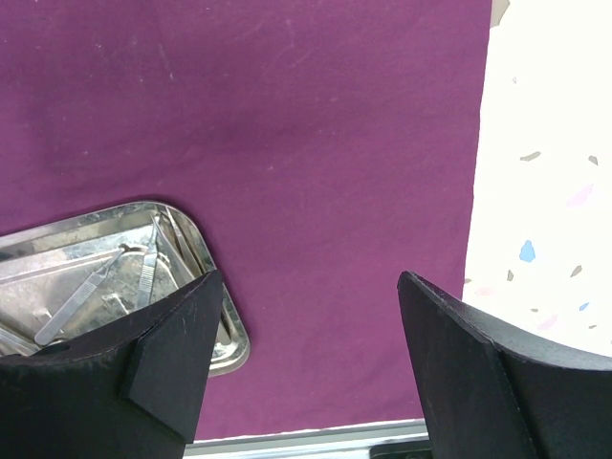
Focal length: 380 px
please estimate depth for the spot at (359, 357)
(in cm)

About 32.9 centimeters.

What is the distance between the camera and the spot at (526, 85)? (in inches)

About 9.0 inches.

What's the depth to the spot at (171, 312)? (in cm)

About 9.8 centimeters.

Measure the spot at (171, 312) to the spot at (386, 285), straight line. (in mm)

About 218 millimeters.

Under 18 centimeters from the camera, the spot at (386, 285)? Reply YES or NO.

NO.

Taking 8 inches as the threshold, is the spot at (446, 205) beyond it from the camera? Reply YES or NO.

YES.

